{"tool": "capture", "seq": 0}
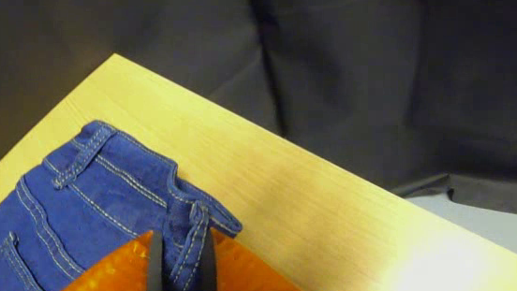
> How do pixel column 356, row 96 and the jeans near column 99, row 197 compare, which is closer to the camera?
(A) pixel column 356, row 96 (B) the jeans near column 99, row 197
(B) the jeans near column 99, row 197
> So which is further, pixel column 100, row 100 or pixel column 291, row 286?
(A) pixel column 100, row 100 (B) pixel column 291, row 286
(A) pixel column 100, row 100
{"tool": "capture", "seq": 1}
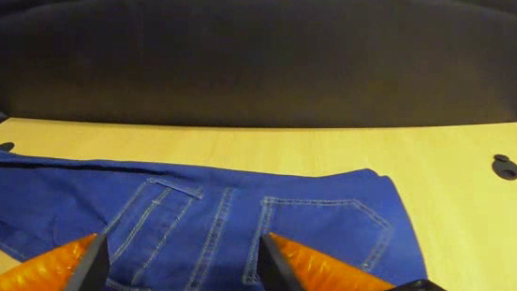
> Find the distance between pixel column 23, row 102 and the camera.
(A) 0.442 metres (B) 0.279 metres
(A) 0.442 metres
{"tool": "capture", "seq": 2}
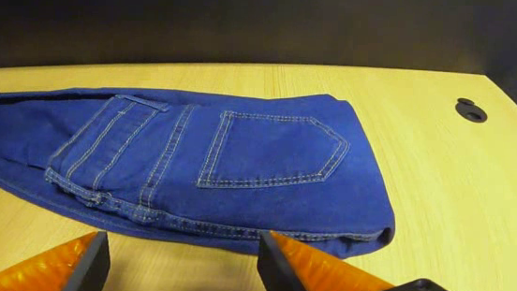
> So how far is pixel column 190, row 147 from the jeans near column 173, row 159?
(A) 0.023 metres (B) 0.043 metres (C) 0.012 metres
(A) 0.023 metres
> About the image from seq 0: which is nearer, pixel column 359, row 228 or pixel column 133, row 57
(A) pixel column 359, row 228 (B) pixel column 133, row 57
(A) pixel column 359, row 228
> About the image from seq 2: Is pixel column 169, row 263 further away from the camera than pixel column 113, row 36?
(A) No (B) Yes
(A) No
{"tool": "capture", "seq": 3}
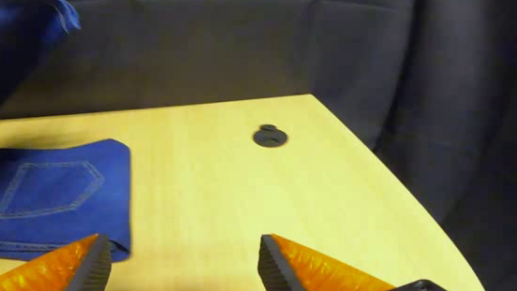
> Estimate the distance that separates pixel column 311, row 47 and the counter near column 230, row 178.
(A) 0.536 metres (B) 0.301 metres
(B) 0.301 metres
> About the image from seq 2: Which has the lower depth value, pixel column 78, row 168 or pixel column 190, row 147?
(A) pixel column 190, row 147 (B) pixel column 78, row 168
(B) pixel column 78, row 168
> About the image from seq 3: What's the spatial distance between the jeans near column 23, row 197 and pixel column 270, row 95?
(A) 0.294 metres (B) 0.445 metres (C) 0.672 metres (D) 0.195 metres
(B) 0.445 metres
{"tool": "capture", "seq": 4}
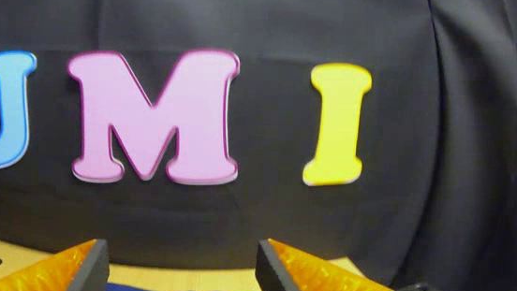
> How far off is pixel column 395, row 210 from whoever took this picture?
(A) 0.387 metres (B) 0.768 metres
(B) 0.768 metres
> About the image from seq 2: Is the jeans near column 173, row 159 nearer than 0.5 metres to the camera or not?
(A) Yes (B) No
(A) Yes
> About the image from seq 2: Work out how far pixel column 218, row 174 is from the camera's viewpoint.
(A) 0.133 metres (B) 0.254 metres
(B) 0.254 metres
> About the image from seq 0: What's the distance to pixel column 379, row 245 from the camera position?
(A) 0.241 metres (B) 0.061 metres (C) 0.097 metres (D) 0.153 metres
(D) 0.153 metres
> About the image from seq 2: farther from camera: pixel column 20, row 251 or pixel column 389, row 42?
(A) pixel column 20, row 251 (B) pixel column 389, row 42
(B) pixel column 389, row 42
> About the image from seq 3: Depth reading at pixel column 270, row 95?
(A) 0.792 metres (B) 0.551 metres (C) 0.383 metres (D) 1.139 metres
(B) 0.551 metres
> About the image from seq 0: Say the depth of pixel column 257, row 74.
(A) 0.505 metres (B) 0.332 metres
(A) 0.505 metres
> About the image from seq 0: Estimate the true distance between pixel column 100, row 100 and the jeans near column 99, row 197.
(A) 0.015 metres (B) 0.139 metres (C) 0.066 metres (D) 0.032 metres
(B) 0.139 metres
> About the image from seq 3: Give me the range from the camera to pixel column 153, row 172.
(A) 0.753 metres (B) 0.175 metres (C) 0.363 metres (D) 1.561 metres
(C) 0.363 metres
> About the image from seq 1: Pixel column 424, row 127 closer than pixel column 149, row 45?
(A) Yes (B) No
(B) No
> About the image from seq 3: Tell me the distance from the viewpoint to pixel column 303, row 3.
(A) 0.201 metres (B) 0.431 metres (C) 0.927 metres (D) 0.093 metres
(B) 0.431 metres
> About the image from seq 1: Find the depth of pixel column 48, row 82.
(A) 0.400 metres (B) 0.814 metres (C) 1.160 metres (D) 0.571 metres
(A) 0.400 metres
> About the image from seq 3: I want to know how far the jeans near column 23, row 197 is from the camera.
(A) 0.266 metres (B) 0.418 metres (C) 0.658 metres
(A) 0.266 metres
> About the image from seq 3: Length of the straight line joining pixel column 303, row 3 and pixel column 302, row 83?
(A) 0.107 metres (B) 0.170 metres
(B) 0.170 metres
